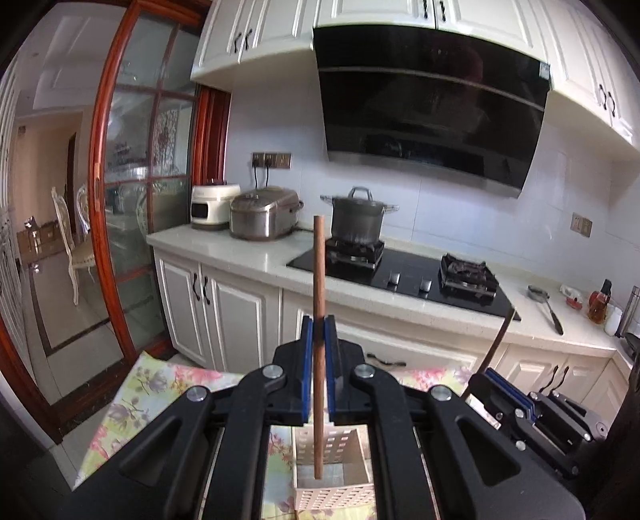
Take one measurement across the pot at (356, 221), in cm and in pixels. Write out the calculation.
Real span ≈ 25.7 cm
Edges: (331, 223), (397, 206)
Span in the image = √((397 − 331)² + (223 − 206)²) = 68 px
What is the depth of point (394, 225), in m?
1.151
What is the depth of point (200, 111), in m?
1.178
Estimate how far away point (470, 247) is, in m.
1.034
